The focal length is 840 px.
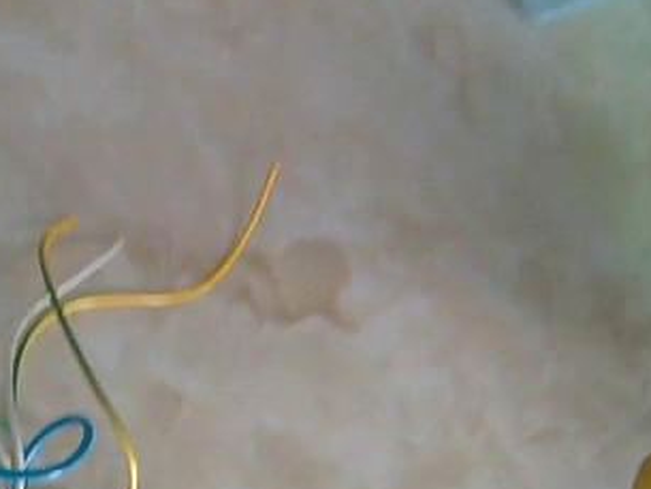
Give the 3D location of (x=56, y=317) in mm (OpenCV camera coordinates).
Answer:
(-66, 18, 201)

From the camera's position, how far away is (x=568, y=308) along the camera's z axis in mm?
329

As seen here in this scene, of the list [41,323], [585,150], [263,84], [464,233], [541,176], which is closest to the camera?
[41,323]

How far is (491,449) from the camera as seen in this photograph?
290mm

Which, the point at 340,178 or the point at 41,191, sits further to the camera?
the point at 340,178

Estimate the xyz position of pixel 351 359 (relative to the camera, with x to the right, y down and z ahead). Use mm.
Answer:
(7, 34, 258)

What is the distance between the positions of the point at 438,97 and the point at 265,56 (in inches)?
2.96

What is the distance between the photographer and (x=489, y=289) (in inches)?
11.93

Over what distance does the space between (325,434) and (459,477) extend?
0.055m

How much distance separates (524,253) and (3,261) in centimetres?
19.3

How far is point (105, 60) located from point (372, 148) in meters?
0.096

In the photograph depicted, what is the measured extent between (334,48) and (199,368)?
0.382 ft

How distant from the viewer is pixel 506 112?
0.327 meters

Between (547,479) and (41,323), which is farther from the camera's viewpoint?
(547,479)

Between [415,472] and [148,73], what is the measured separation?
144 mm

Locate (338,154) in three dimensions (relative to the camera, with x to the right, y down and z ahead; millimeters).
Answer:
(4, -29, 269)

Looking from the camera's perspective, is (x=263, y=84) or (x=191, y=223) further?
(x=263, y=84)

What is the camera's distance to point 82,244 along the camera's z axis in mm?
208

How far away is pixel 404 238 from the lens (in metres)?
0.281

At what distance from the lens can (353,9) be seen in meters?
0.286

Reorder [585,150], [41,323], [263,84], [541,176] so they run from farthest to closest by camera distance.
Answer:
[585,150], [541,176], [263,84], [41,323]

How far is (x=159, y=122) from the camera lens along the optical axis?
0.229 metres

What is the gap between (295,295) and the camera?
9.79 inches
